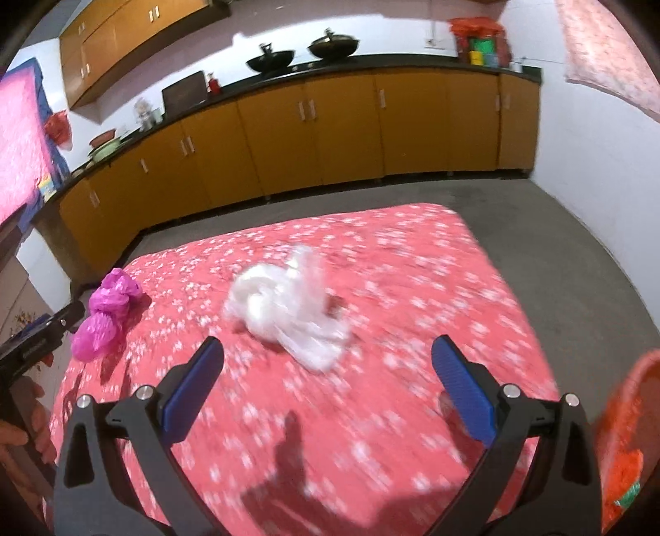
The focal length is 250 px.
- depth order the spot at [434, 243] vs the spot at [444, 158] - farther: The spot at [444, 158].
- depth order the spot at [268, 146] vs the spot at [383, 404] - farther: The spot at [268, 146].
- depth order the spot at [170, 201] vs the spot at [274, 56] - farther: The spot at [170, 201].
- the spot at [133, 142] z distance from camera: 1.15 m.
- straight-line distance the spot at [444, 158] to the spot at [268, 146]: 1.04 m.
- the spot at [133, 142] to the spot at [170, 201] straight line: 0.54 m.
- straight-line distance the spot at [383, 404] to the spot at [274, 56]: 1.62 m.
